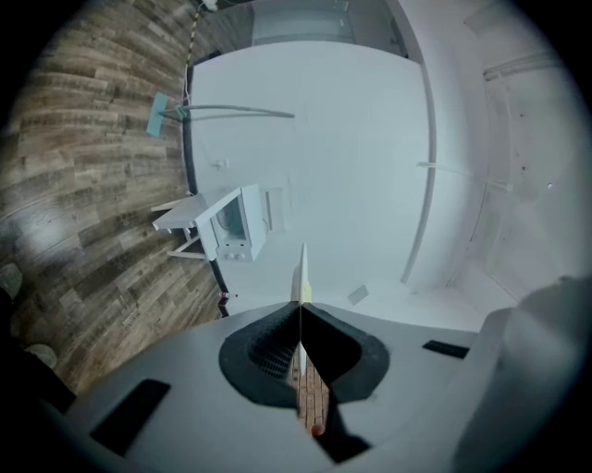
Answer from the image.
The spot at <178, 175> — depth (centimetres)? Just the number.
88.6

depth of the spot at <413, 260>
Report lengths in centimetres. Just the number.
117.8

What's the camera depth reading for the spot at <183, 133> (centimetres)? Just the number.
82.3

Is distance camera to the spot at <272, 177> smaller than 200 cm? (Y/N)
Y

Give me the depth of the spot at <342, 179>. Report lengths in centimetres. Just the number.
96.6

